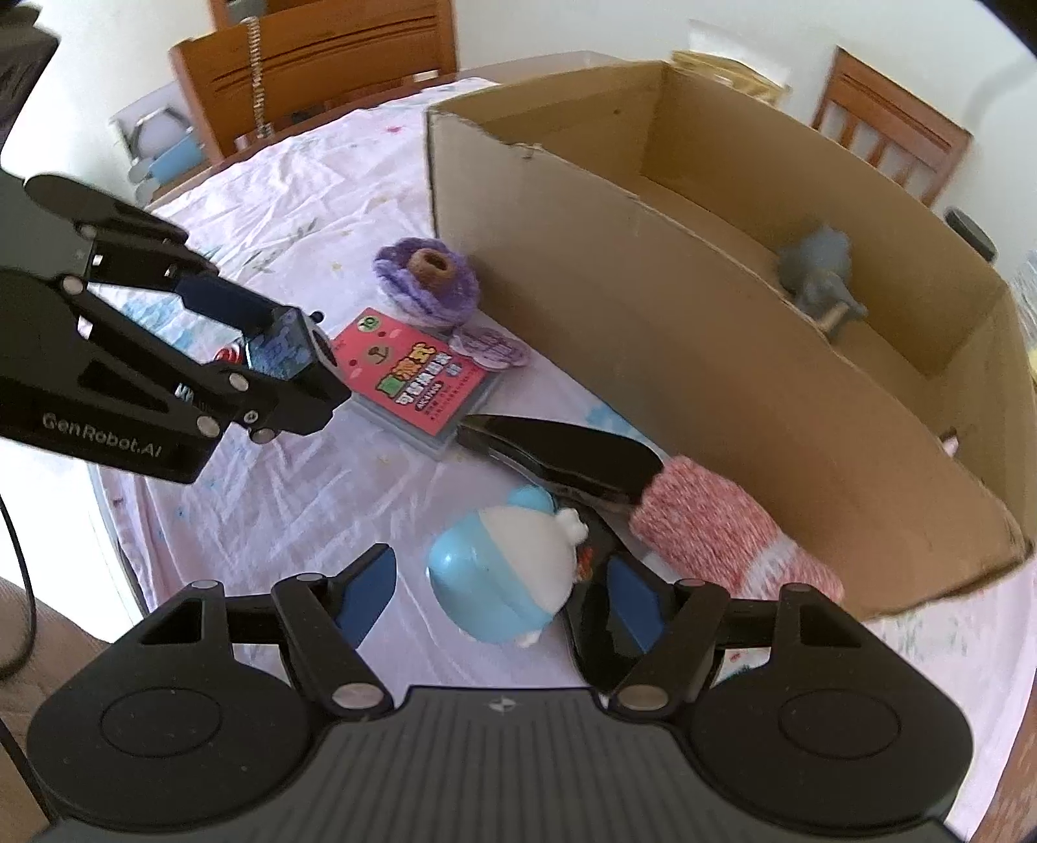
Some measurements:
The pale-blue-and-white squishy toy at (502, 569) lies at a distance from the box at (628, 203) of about 12 cm.
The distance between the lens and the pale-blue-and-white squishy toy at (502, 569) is 13 cm.
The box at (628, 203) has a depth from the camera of 13 cm.
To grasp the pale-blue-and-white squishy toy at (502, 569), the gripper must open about 4 cm.
